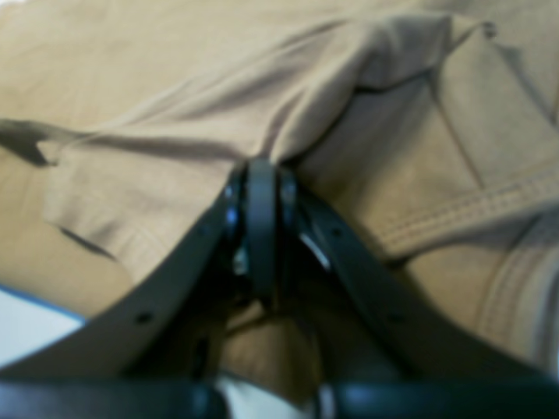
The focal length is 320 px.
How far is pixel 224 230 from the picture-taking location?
0.279 feet

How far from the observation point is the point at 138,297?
0.062 metres

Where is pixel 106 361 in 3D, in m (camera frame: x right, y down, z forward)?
(-0.026, 0.023, 0.046)

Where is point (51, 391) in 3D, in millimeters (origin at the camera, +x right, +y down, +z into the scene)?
(-26, 21, 36)

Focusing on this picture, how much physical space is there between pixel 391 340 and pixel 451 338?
0.034 feet

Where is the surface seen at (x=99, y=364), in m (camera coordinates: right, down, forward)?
(-0.026, 0.023, 0.046)

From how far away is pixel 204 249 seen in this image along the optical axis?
77mm

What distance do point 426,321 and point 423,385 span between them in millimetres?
21

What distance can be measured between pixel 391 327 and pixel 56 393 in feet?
0.160

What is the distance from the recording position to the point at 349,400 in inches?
1.47

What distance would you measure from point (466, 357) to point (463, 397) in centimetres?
1.5

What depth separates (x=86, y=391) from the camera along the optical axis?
3.6 centimetres

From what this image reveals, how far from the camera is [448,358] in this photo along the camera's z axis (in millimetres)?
49

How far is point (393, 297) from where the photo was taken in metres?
0.063

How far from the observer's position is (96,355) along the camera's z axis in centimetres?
4.8

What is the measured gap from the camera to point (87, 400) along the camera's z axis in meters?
0.036
